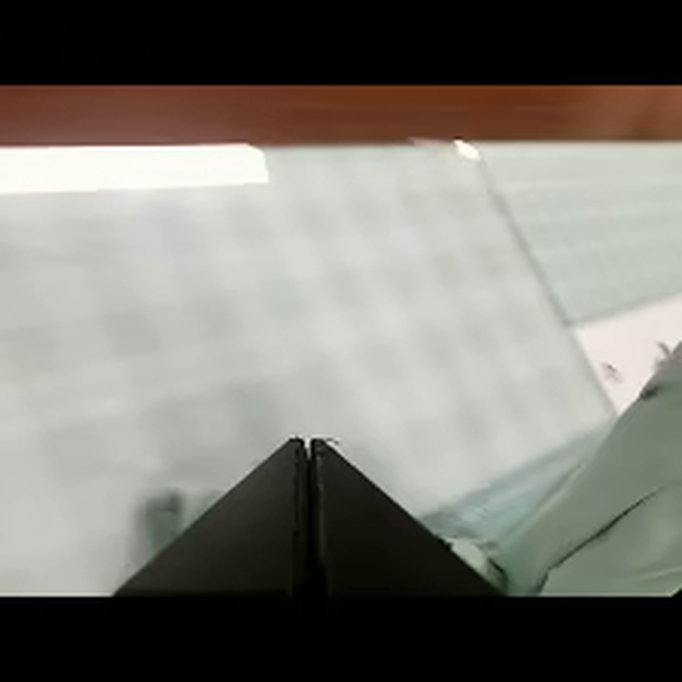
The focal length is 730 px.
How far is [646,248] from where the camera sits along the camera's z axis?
1.08m

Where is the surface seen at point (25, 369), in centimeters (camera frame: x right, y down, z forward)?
(-19.8, 1.2, 49.5)

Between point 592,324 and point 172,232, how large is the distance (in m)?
0.56

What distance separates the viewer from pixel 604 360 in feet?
2.94

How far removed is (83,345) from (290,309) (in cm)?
19.2

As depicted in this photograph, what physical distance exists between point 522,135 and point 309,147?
40.5cm

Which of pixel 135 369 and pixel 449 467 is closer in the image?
pixel 135 369

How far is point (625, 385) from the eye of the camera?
0.90 m

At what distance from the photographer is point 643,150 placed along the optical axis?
3.981ft

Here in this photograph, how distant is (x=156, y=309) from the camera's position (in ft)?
1.87

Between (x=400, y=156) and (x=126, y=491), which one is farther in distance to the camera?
(x=400, y=156)

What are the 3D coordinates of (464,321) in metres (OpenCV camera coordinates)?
(0.156, -0.033, 0.778)

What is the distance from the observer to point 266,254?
65.5cm

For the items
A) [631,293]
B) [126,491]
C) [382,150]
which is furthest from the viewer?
[631,293]

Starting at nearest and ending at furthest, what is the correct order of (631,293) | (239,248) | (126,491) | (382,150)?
(126,491), (239,248), (382,150), (631,293)

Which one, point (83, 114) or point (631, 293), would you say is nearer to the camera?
point (83, 114)

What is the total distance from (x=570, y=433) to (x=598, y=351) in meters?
0.15

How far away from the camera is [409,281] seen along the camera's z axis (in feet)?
2.47

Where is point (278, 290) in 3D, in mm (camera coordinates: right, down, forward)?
(-35, -55, 646)

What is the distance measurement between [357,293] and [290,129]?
187mm

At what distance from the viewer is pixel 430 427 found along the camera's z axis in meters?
0.69

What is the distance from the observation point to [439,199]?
84.3cm

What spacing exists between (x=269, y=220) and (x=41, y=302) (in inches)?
9.13
